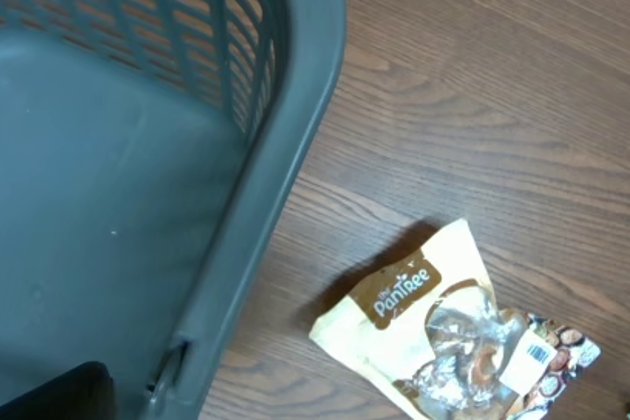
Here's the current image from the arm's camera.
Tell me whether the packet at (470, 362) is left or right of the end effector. Right
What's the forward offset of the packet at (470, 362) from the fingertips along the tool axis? 251 mm
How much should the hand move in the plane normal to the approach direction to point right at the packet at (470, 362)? Right: 82 mm, then down: 222 mm
